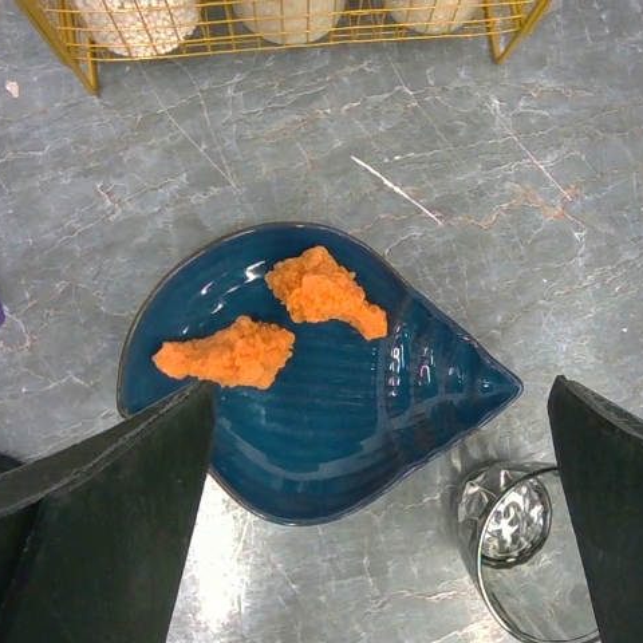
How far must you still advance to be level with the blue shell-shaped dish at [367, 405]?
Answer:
around 9.5 cm
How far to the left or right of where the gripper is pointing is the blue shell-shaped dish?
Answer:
left 1.1 cm
